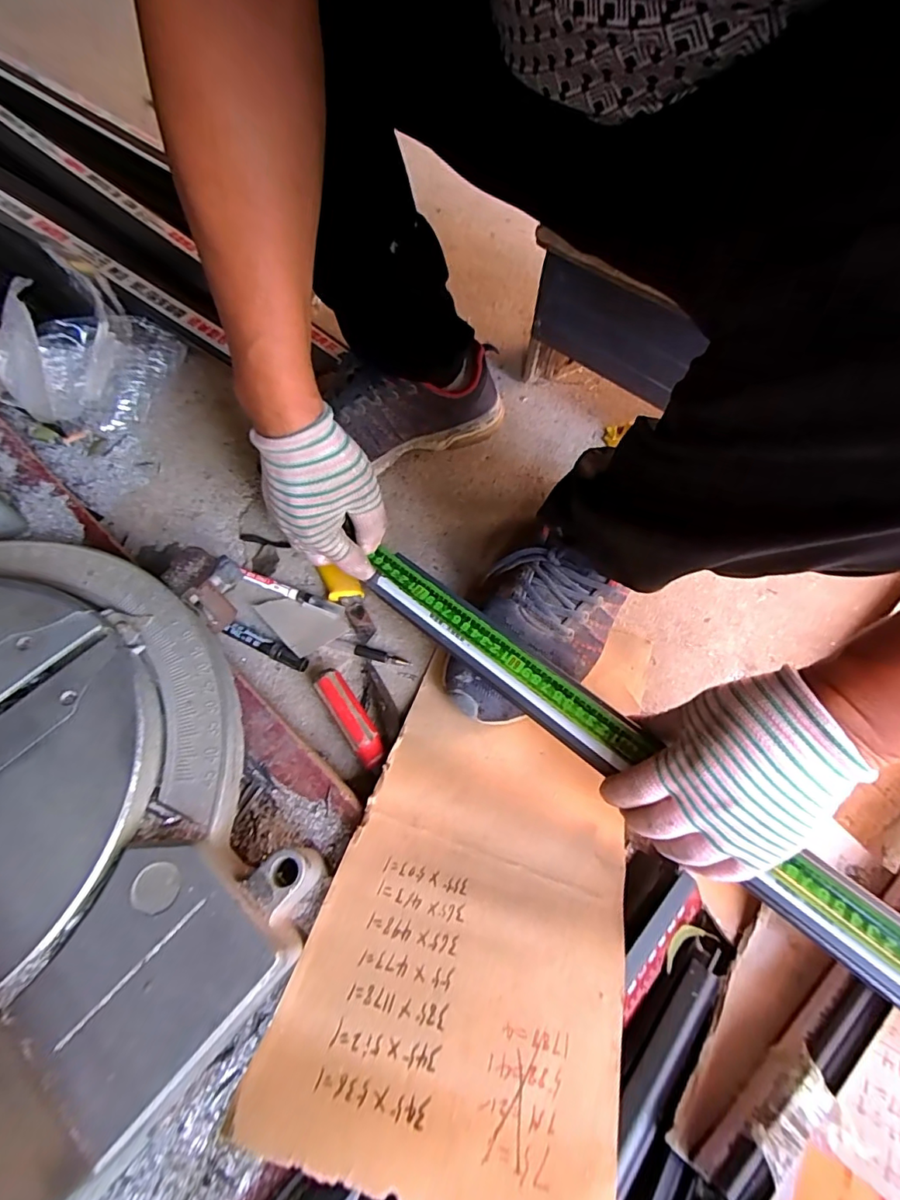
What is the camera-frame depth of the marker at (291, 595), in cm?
49.4
